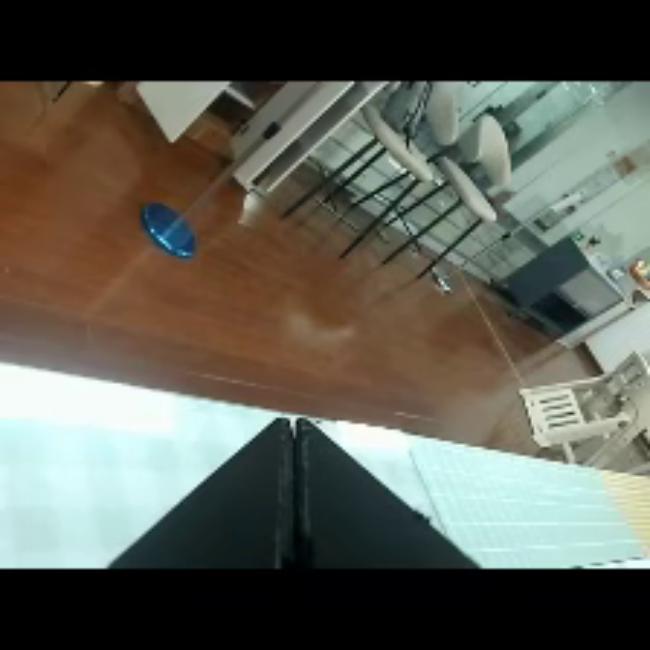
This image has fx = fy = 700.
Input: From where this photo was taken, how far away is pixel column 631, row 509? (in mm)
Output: 2222 mm
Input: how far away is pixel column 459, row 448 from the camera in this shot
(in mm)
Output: 1346 mm
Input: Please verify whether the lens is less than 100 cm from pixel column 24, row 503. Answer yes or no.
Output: Yes
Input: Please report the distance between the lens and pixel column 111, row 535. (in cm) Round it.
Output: 61 cm
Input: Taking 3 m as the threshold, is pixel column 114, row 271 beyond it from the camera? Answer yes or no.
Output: No
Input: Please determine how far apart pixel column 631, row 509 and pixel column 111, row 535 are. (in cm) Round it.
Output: 206 cm
